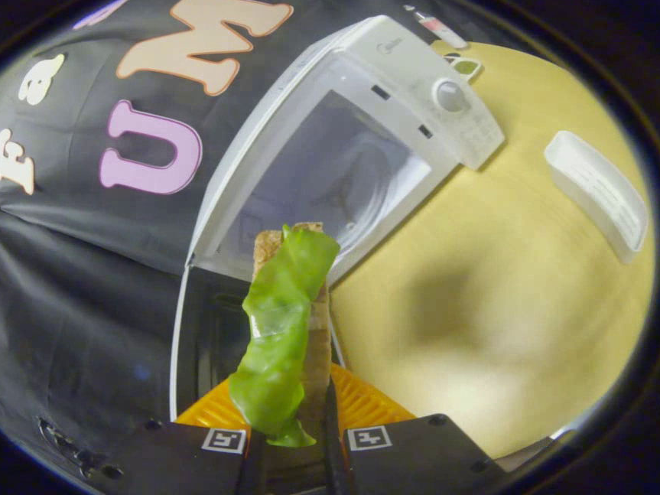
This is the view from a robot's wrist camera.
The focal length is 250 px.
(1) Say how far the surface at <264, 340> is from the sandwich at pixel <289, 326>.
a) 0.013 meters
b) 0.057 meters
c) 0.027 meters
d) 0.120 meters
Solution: a) 0.013 meters
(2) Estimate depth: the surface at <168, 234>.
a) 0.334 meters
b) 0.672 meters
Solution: b) 0.672 meters
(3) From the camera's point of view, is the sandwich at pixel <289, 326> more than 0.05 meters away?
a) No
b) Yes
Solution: b) Yes
